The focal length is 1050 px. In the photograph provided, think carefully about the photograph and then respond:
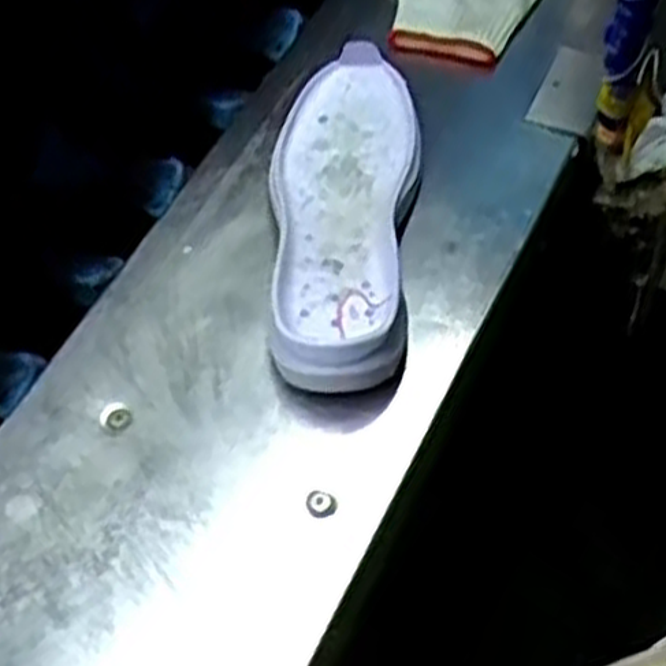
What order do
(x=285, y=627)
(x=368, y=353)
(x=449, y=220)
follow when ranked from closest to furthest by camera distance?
1. (x=285, y=627)
2. (x=368, y=353)
3. (x=449, y=220)

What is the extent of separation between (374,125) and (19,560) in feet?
1.191

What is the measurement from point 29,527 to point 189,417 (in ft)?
0.354

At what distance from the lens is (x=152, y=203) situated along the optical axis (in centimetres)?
79.8

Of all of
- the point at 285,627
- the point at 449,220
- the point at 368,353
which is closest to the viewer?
the point at 285,627

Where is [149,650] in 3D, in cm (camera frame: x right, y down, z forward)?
(-9.5, 16.5, 54.5)

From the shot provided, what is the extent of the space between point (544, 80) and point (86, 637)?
495mm

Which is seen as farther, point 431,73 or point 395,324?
point 431,73

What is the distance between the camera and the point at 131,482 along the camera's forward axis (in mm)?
606

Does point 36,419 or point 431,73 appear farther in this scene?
point 431,73

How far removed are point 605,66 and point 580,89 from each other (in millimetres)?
33

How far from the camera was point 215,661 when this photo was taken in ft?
1.764

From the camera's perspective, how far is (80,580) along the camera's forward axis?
0.570m

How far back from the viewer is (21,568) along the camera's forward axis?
578 mm

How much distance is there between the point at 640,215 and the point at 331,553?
0.381 metres

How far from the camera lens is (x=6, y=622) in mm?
561

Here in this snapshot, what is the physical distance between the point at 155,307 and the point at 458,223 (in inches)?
8.14

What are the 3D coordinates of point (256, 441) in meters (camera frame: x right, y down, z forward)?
(-0.044, 0.063, 0.615)

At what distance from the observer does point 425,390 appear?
0.627 meters

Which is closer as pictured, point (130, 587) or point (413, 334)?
point (130, 587)

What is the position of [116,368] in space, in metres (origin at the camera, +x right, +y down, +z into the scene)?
(-0.132, 0.022, 0.651)

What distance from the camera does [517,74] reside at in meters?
0.785

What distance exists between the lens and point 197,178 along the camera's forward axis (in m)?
0.743
